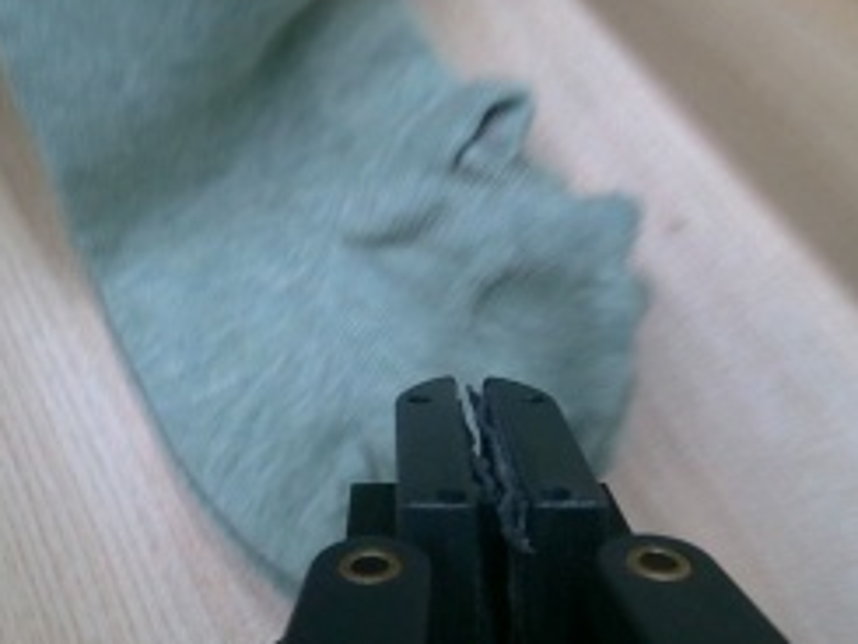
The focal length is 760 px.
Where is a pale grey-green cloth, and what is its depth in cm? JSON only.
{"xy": [337, 250], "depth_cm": 13.1}
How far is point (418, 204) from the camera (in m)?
0.130
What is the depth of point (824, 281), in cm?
13.1
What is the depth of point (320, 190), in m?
0.137
